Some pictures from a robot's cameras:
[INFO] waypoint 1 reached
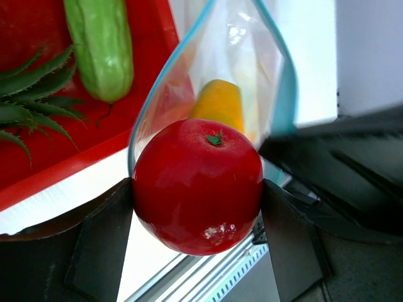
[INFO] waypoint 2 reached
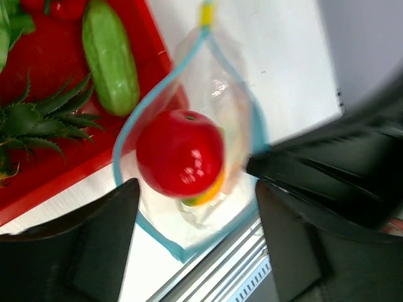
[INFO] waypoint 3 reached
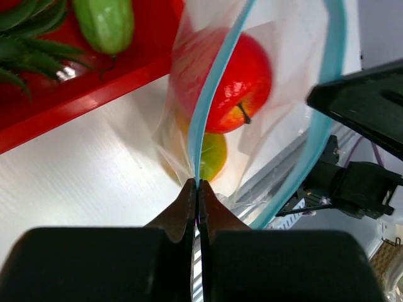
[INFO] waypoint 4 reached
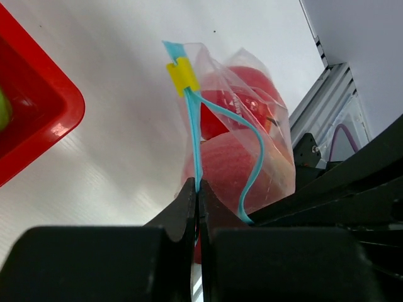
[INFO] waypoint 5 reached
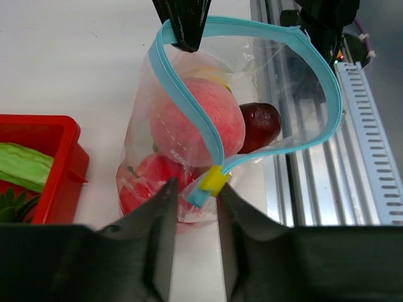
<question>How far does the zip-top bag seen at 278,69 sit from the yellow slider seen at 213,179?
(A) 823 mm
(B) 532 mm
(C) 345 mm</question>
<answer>(C) 345 mm</answer>
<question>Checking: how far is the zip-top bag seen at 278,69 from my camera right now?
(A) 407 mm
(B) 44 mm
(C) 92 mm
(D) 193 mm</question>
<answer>(A) 407 mm</answer>
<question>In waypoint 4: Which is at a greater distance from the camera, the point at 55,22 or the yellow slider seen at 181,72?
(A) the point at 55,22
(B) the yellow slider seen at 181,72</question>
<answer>(A) the point at 55,22</answer>
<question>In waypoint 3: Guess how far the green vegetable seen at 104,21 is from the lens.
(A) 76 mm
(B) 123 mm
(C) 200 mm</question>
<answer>(C) 200 mm</answer>
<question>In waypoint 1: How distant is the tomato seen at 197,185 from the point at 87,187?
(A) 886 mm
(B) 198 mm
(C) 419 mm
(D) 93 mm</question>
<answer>(B) 198 mm</answer>
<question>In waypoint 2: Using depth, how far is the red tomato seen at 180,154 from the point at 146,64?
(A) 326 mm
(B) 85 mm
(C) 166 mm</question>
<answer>(C) 166 mm</answer>
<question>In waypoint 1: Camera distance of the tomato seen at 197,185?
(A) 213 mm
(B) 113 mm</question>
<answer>(B) 113 mm</answer>
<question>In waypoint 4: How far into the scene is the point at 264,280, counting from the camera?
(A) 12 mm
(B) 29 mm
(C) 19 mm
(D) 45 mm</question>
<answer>(B) 29 mm</answer>
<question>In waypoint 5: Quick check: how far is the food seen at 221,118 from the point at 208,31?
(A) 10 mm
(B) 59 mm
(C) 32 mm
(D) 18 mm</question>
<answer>(B) 59 mm</answer>
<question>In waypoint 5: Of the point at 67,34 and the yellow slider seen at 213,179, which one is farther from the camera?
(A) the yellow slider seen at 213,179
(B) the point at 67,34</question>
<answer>(B) the point at 67,34</answer>
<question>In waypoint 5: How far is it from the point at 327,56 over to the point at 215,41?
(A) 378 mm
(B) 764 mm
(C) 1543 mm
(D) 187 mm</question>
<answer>(D) 187 mm</answer>
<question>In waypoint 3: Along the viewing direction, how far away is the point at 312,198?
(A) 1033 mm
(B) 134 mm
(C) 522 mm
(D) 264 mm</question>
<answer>(C) 522 mm</answer>
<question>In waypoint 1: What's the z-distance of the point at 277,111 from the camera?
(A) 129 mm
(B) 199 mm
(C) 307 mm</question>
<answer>(A) 129 mm</answer>
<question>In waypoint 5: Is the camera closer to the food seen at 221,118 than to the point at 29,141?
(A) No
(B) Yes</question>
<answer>(B) Yes</answer>
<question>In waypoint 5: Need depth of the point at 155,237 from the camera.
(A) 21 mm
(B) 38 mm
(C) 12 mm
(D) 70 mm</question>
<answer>(D) 70 mm</answer>
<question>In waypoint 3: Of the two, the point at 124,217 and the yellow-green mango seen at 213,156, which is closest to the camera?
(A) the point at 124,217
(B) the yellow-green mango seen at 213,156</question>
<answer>(B) the yellow-green mango seen at 213,156</answer>
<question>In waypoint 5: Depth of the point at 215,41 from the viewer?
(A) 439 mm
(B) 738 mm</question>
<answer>(A) 439 mm</answer>
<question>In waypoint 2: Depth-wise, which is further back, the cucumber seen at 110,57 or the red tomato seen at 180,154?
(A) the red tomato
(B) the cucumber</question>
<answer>(B) the cucumber</answer>
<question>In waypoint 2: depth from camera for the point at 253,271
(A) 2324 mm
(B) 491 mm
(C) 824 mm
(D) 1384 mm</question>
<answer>(B) 491 mm</answer>
